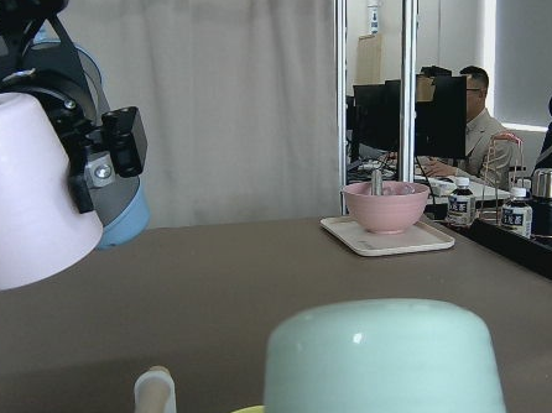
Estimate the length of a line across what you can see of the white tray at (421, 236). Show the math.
Real size ≈ 25.5 cm
Edge pixels: (333, 234), (453, 242)
Apparent size = √((453 − 333)² + (242 − 234)²) = 120 px
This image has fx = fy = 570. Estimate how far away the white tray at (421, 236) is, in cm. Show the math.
Depth = focal length × real size ÷ apparent size = 570 × 25.5 ÷ 120 = 121.1 cm
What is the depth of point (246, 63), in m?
1.923
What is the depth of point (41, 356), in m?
0.708
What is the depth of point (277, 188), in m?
2.006
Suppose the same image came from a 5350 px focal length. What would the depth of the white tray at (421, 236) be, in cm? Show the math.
Depth = focal length × real size ÷ apparent size = 5350 × 25.5 ÷ 120 = 1136.9 cm
